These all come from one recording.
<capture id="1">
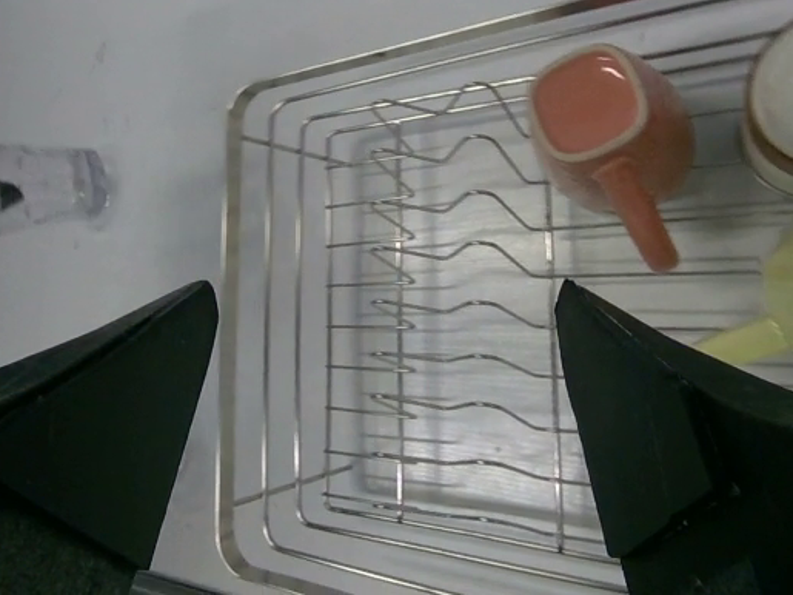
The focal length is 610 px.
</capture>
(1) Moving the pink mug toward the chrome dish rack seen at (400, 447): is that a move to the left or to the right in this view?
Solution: left
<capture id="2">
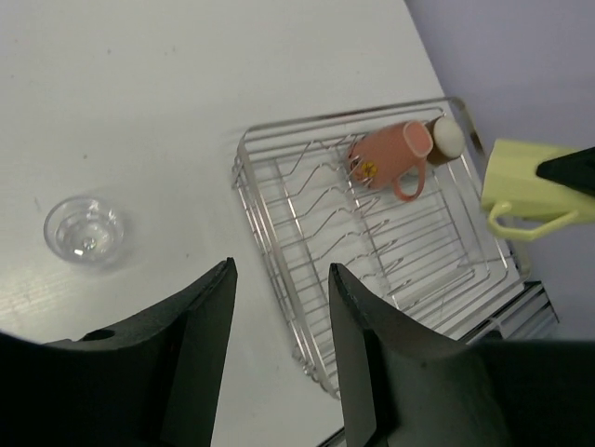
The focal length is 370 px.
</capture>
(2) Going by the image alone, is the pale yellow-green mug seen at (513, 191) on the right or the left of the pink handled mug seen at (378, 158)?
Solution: right
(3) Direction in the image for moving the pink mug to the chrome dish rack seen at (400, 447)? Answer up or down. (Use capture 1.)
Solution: down
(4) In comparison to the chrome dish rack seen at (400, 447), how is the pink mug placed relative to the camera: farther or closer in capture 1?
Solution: closer
